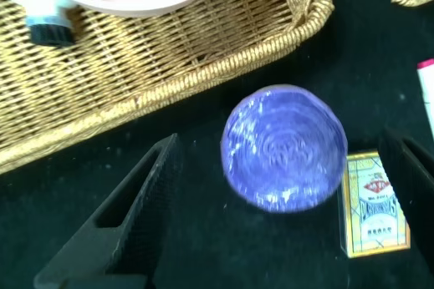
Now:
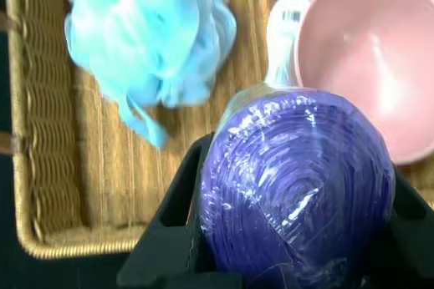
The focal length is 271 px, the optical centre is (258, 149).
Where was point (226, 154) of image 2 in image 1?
moved
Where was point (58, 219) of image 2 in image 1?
out of view
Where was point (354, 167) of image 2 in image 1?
moved
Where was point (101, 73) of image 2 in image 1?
out of view
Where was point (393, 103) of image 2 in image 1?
out of view
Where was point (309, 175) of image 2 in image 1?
moved
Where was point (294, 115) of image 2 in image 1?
moved
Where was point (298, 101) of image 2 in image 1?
moved
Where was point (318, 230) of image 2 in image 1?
moved
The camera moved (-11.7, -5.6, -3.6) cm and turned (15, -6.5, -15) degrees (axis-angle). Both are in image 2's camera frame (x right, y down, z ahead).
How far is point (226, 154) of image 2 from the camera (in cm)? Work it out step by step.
In image 1: it moved, so can't triangulate
Depth ≈ 7.4 cm
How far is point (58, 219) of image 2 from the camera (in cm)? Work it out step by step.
In image 1: out of view, so can't triangulate
Depth ≈ 24.4 cm
